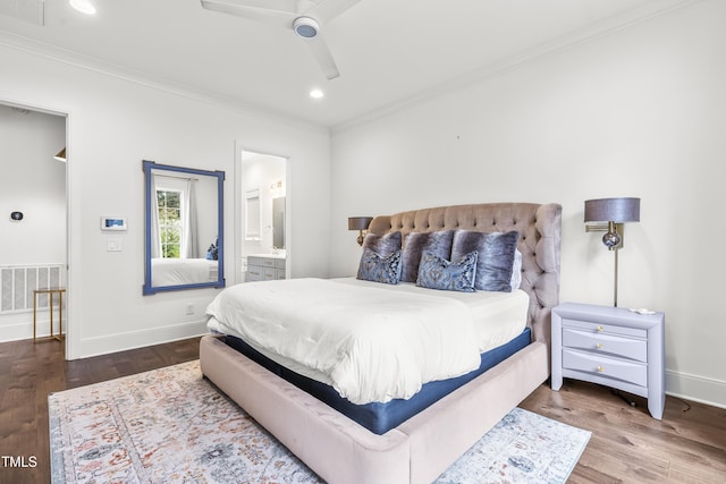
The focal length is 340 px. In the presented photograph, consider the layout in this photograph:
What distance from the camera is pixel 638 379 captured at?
7.14 feet

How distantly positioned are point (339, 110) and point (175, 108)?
6.31 feet

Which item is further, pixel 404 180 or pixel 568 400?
pixel 404 180

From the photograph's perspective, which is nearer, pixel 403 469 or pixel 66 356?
pixel 403 469

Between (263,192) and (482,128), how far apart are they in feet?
13.3

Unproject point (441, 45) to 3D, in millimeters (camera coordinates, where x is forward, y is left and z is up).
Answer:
(3004, -688, 1712)

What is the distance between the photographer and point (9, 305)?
379 cm

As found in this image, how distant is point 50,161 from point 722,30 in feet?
21.2

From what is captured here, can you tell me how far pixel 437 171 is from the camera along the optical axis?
3898mm

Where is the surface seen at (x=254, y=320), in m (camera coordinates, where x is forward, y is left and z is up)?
(2.14, 0.67, -0.49)

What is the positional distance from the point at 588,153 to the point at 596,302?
120 centimetres

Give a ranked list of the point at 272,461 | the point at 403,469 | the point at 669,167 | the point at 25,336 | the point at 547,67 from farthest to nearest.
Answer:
the point at 25,336, the point at 547,67, the point at 669,167, the point at 272,461, the point at 403,469

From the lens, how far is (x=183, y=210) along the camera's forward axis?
12.6ft

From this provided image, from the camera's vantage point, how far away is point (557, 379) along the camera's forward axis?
99.9 inches

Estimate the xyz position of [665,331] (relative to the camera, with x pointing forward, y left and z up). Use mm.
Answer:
(2459, -2159, -640)

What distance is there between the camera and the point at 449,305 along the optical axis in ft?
6.25

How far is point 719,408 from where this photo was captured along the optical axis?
224 centimetres

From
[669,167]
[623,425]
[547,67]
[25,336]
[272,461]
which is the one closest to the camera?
[272,461]

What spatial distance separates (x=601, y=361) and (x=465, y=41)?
8.83 ft

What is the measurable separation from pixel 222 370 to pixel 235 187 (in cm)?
251

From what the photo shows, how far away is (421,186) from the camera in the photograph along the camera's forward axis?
13.3 ft

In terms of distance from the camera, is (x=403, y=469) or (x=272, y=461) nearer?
(x=403, y=469)

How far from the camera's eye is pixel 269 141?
4578mm
